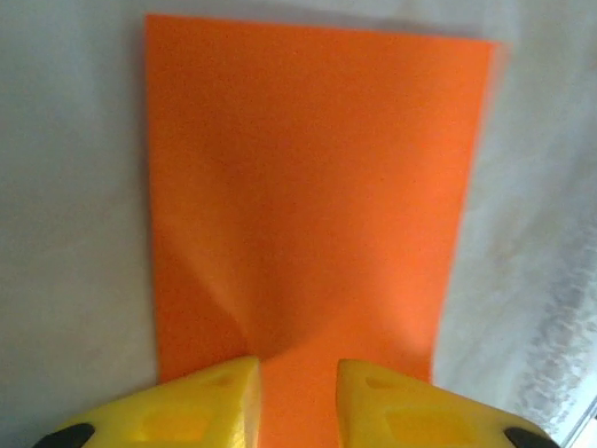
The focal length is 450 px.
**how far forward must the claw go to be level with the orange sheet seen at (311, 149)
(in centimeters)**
1.2 cm

